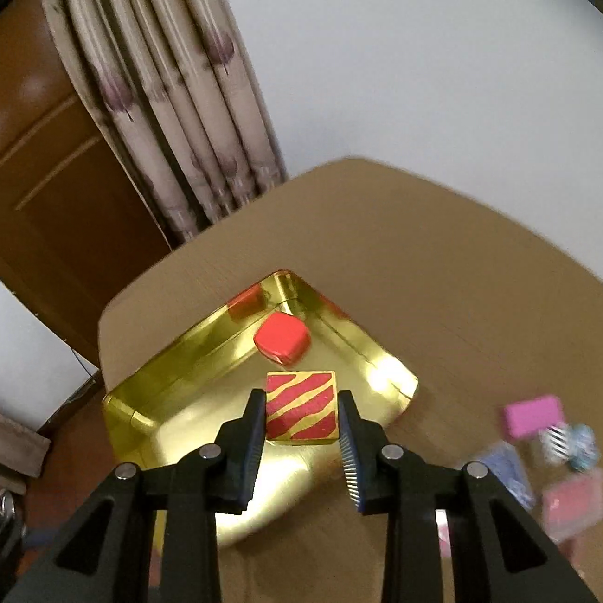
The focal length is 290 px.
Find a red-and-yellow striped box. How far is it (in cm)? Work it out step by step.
Pixel: (301, 405)
Opposite edges: (300, 371), (302, 445)
Span in the image = √((302 − 300)² + (445 − 371)²) = 74 px
Actual span ≈ 3.1 cm
Depth = focal length × actual span / span in the image = 290 × 3.1 / 74 = 12.1 cm
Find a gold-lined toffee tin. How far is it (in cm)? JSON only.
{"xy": [185, 367], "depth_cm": 28.2}
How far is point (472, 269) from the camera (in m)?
0.301
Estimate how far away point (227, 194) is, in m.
0.802
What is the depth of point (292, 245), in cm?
38.5
